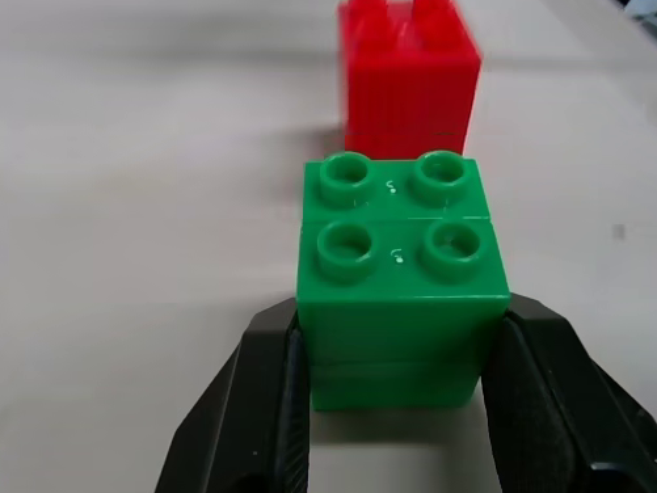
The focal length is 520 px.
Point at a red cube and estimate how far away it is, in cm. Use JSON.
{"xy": [411, 55], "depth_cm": 11.5}
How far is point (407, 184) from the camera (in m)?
0.099
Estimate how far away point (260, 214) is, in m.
0.139
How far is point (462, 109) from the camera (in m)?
0.123
